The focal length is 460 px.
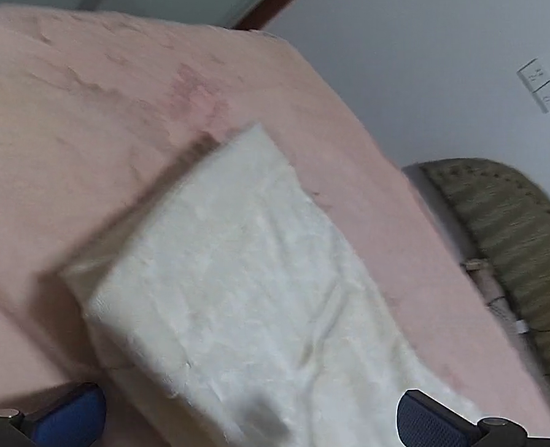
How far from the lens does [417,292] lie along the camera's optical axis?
1.682ft

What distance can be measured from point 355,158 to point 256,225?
40.1cm

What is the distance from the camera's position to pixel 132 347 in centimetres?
12.9

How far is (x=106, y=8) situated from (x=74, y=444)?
97.7cm

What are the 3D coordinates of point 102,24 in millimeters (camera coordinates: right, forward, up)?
(-119, 287, 144)

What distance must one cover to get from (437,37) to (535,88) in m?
0.38

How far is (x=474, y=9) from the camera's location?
1.35m

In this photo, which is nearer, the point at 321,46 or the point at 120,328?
the point at 120,328

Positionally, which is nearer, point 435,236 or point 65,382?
point 65,382

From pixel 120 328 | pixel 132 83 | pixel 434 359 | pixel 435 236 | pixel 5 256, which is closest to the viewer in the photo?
pixel 120 328

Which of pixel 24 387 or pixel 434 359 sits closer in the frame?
pixel 24 387

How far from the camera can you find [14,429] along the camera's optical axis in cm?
8.0

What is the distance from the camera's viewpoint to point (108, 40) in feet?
0.91

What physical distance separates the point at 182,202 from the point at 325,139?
1.246 ft

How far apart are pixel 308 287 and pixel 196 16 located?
122.7 cm

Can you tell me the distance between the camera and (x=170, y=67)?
1.033 feet

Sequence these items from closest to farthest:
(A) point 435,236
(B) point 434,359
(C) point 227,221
(C) point 227,221
(B) point 434,359
(A) point 435,236

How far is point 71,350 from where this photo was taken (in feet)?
0.49

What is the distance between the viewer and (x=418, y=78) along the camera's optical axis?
4.834ft

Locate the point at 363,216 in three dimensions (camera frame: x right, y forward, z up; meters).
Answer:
(0.095, 0.491, 0.009)

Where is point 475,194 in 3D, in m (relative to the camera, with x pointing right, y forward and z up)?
(0.687, 1.474, 0.113)

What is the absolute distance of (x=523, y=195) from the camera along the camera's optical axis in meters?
1.42

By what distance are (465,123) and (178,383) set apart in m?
1.55
